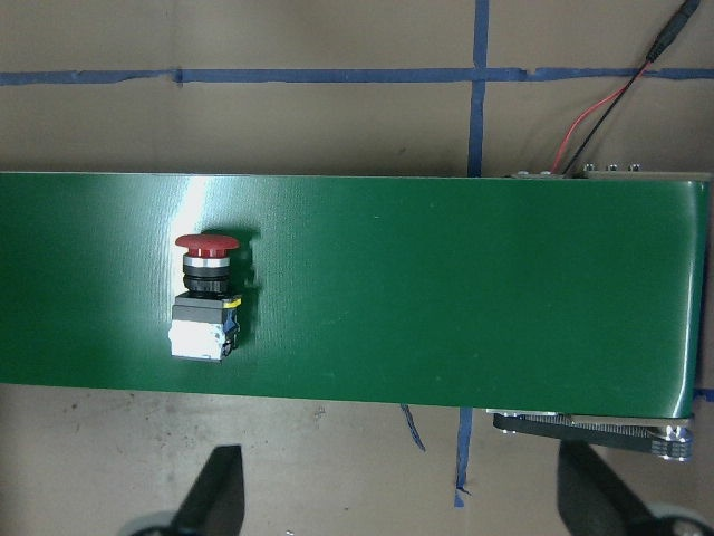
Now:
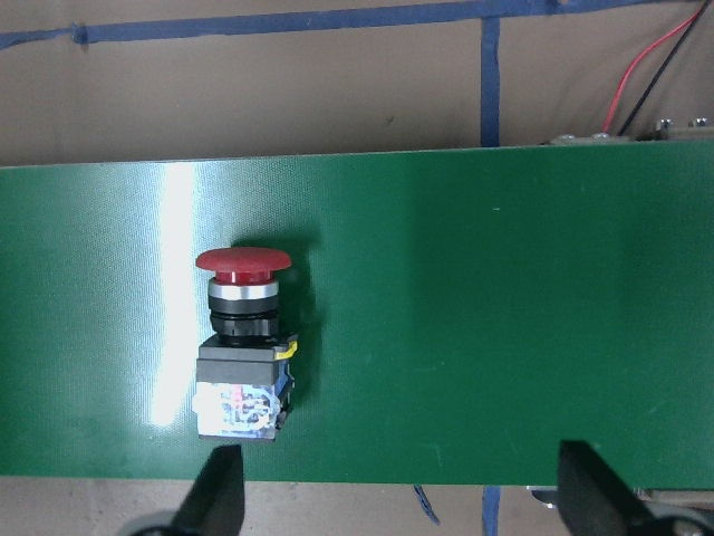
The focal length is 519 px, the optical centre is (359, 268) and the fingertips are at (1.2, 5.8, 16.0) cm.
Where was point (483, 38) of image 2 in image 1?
[472, 95]
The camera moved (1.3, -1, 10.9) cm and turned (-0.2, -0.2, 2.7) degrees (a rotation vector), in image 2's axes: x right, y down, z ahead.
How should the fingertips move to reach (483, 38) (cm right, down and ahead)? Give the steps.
In image 1: (472, 95)
Lens distortion: small
With the camera's turn undone = (472, 95) rotated by (0.2, 0.2, -2.7) degrees = (466, 88)
Shift in y = 88 − 38 = 50 px
Pixels from centre = 88 − 268 = -180 px
Depth = (focal length × move down − pixels from centre × move ahead) ÷ shift = (519 × (-1) − (-180) × 10.9) ÷ 50 = (-519 − (-1962)) ÷ 50 = 1443 ÷ 50 = 28.9 cm
Right of the camera = (x − centre x) × depth ÷ focal length = (483 − 359) × 28.9 ÷ 519 = 6.9 cm
Down from the camera = (y − centre y) × depth ÷ focal length = (38 − 268) × 28.9 ÷ 519 = -12.8 cm
From the fingertips = (right, down, depth) − fingertips = (6.9, -12.8, 28.9) − (1.2, 5.8, 16.0) = (5.7, -18.6, 12.9) cm
Would the fingertips close on that exact spot? no
